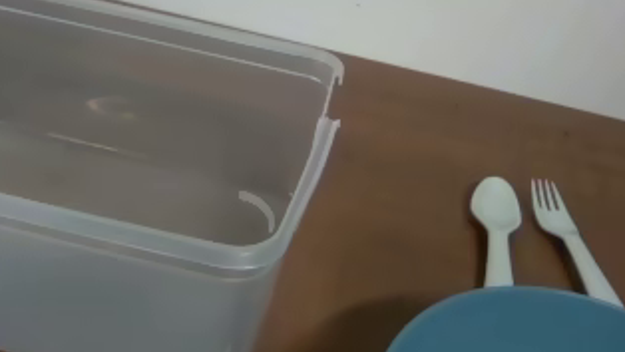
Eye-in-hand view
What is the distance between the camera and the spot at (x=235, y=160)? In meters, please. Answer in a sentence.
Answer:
Along the camera's viewing axis, the spot at (x=235, y=160) is 0.413m out.
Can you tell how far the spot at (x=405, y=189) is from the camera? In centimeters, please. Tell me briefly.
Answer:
Measured from the camera, the spot at (x=405, y=189) is 44.7cm away.
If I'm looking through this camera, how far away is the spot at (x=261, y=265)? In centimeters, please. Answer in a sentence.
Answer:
The distance from the camera to the spot at (x=261, y=265) is 23.3cm.
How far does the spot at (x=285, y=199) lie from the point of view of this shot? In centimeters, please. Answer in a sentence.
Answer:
The distance from the camera to the spot at (x=285, y=199) is 41.5cm.
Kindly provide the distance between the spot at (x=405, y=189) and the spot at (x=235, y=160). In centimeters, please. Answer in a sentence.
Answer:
In the real scene, the spot at (x=405, y=189) and the spot at (x=235, y=160) are separated by 11.9cm, point to point.
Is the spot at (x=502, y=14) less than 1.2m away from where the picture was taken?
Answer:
Yes.
